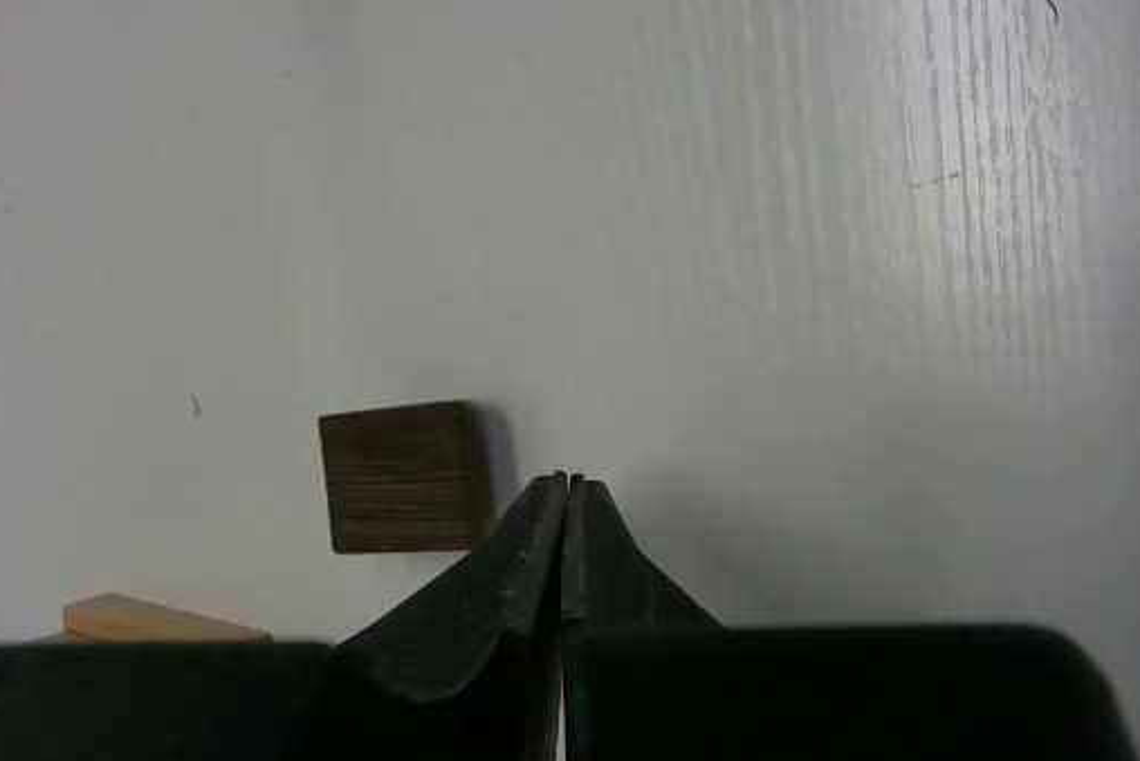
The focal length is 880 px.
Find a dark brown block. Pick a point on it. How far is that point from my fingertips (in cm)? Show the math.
Where the fingertips would meet: pixel (565, 503), depth ~ 14.9 cm
Dark brown block: pixel (409, 488), depth ~ 18.6 cm
Ahead = object depth - fingertip depth = 18.6 - 14.9 = 3.7 cm
Right of the fingertips ~ -3.5 cm
Down from the fingertips ~ 0.1 cm
Distance = sqrt(ahead**2 + right**2 + down**2) = sqrt(3.7**2 + (-3.5)**2 + 0.1**2) = 5.1 cm
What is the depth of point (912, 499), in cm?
14.2
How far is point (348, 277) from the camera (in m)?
0.202
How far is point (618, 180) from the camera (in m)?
0.164
